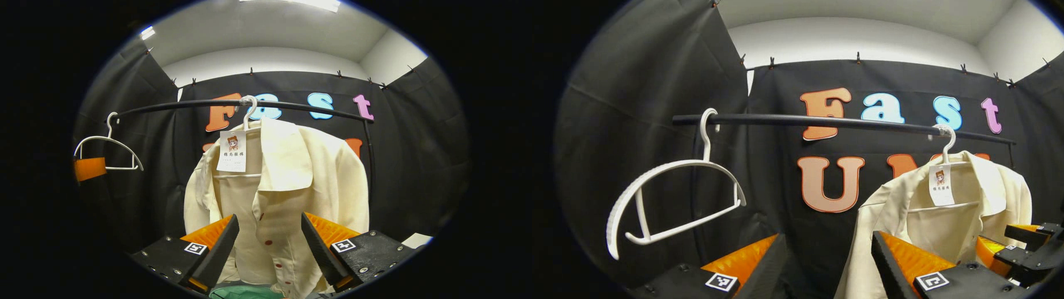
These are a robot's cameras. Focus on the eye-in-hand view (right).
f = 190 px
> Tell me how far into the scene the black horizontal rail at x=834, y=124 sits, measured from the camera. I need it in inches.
about 11.1 inches
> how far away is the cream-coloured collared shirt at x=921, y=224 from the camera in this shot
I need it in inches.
about 11.2 inches
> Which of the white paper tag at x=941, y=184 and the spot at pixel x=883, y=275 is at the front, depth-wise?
the spot at pixel x=883, y=275
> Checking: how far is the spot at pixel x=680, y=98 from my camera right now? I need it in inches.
about 20.6 inches
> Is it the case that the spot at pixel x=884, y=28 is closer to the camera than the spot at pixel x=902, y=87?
no
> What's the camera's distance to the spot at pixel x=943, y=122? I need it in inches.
about 28.7 inches
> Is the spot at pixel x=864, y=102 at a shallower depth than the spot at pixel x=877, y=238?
no
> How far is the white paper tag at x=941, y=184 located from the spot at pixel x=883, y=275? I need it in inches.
about 10.8 inches
